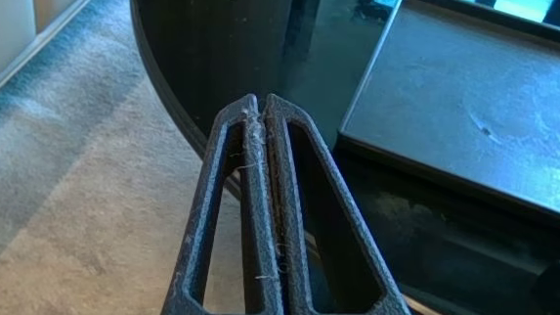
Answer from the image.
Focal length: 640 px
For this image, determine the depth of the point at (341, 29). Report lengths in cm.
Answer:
About 64 centimeters.
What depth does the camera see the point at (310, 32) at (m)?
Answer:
About 0.63 meters.
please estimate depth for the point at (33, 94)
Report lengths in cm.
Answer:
About 114 centimeters.
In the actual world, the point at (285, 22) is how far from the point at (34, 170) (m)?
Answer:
About 0.58 meters.
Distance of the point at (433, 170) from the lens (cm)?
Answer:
About 51 centimeters.
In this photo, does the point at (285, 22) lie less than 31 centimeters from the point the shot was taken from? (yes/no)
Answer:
No.
